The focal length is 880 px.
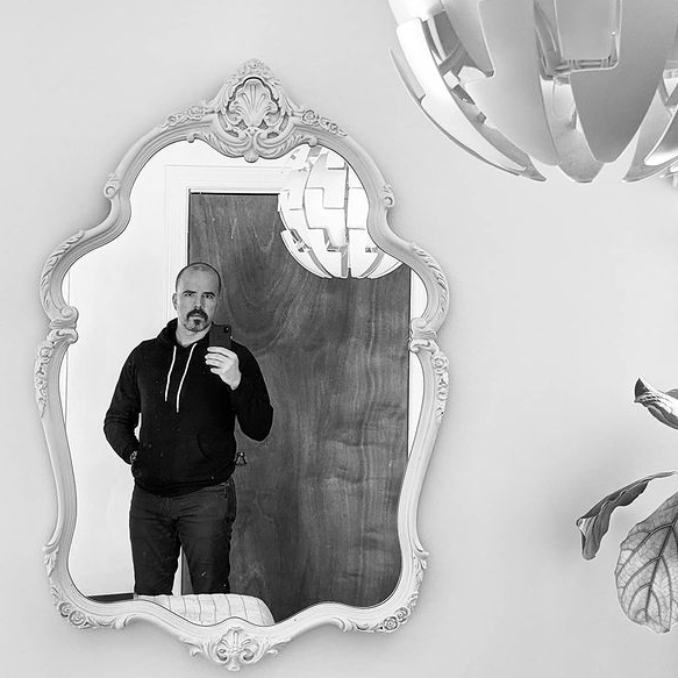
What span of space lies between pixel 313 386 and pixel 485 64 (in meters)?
1.23

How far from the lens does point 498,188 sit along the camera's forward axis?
1937 mm

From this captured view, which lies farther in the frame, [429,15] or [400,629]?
[400,629]

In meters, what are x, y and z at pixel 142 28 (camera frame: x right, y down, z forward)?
(-0.43, -0.68, 1.91)

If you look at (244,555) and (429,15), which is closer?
(429,15)

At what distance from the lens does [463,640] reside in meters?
1.91

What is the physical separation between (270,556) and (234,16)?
1173mm

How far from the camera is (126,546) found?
1864 millimetres

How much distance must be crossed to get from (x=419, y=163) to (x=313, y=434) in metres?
0.64

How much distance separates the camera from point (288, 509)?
1.88 m

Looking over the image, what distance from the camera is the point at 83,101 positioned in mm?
1900

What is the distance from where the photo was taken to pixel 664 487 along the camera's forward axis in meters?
1.94

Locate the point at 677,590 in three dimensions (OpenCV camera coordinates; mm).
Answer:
(622, 461, 1617)

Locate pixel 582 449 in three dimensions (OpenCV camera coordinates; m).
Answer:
(0.53, 0.24, 1.93)

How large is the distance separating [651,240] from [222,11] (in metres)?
1.08

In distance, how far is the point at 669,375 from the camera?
1.95 meters

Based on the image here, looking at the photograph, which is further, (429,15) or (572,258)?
(572,258)

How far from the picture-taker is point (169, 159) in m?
1.89

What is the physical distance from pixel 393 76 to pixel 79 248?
779 millimetres

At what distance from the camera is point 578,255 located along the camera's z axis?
1940 mm

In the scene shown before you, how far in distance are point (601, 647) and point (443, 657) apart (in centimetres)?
35
